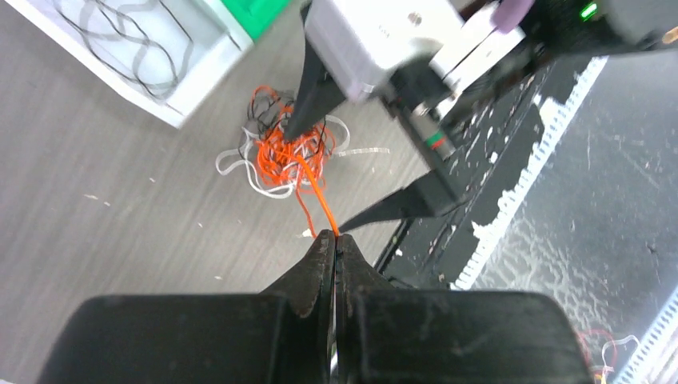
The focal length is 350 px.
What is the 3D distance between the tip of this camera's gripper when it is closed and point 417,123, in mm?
66

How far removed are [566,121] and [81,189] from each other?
0.61 m

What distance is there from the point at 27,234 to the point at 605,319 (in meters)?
0.80

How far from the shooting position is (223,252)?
1.374 ft

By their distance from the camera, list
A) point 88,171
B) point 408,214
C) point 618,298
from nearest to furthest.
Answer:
point 408,214 → point 88,171 → point 618,298

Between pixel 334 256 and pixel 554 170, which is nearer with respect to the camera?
pixel 334 256

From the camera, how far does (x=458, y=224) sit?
18.37 inches

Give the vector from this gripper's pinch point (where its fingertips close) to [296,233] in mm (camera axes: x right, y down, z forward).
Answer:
(-50, 31, 281)

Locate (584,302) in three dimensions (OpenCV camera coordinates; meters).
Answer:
(0.381, 0.168, 0.529)

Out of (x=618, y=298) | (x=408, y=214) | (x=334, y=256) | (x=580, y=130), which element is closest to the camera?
(x=334, y=256)

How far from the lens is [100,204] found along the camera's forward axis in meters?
0.38

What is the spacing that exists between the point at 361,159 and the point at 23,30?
0.37m

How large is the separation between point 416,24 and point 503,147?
0.39 m

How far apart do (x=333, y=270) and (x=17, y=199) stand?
0.44m

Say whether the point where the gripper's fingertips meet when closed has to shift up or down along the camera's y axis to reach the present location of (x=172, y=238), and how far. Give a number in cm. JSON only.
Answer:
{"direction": "down", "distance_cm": 3.4}

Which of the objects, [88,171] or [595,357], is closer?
[88,171]

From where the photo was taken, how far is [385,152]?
432mm

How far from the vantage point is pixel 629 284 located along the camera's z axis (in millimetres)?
538

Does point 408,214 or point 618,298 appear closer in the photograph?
point 408,214

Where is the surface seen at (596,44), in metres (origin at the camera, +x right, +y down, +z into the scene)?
(0.099, -0.057, 0.131)

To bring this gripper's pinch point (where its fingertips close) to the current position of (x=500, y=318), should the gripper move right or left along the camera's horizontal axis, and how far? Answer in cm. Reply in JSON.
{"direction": "right", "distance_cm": 1.8}

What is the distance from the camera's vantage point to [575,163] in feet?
1.58

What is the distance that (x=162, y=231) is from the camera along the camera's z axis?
15.82 inches

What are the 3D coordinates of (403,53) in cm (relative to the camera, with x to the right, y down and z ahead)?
(2.2, -4.7, 11.5)

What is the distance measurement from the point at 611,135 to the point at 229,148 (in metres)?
0.52

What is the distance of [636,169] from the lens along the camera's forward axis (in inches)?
19.74

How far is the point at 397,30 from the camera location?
0.11m
